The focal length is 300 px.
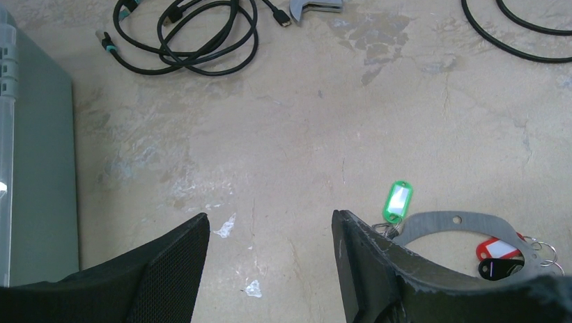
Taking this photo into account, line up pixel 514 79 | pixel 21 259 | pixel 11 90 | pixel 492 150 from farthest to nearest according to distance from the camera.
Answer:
1. pixel 514 79
2. pixel 492 150
3. pixel 11 90
4. pixel 21 259

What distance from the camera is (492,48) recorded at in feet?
1.184

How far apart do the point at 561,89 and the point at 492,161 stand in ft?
0.410

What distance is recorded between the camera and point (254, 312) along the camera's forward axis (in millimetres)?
299

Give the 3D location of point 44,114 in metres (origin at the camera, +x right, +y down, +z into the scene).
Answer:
(-0.258, -0.050, 0.322)

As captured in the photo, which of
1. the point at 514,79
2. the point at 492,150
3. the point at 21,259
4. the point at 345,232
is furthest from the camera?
the point at 514,79

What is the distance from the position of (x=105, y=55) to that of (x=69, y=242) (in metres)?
0.254

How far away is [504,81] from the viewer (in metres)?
0.346

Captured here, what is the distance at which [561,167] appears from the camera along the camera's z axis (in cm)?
31.1

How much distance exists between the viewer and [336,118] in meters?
0.353

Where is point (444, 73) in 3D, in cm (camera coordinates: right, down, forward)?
(19.2, -10.6, 35.7)

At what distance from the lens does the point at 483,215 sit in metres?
0.303

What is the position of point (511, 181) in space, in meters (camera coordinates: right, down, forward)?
(0.241, 0.021, 0.312)

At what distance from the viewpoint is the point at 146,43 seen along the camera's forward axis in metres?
0.413

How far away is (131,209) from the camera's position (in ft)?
1.130

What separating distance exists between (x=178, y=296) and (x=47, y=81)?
361 millimetres

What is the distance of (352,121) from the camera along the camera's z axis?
1.148ft

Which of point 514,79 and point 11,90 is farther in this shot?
point 514,79

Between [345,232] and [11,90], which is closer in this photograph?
[345,232]

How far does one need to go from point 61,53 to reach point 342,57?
39.1 centimetres

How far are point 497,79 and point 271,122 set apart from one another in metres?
0.274

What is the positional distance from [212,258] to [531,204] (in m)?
0.340

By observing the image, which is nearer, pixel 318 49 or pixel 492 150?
pixel 492 150
